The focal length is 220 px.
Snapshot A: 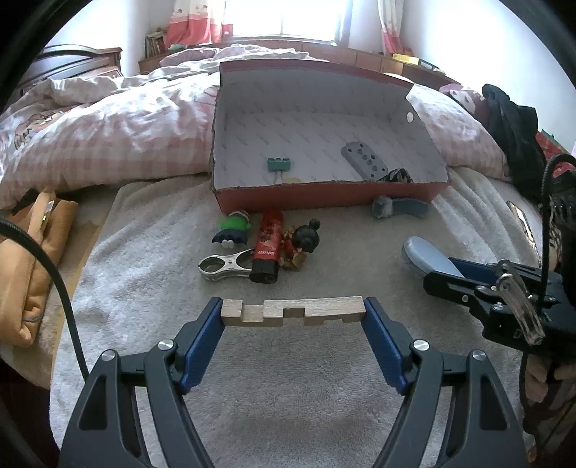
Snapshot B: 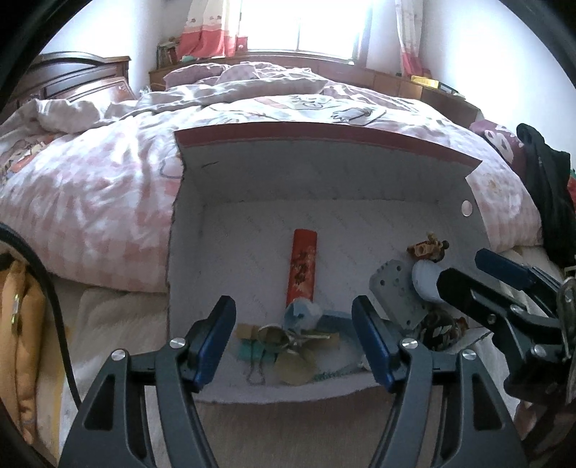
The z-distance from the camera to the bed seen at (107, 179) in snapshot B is 18 centimeters.
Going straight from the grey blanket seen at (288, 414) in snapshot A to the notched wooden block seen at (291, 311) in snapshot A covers 7 centimeters.
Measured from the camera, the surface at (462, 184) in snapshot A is 28 centimeters away.
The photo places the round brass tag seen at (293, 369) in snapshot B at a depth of 14 centimeters.
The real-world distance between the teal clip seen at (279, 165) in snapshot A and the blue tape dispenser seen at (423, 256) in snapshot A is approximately 17 centimeters.
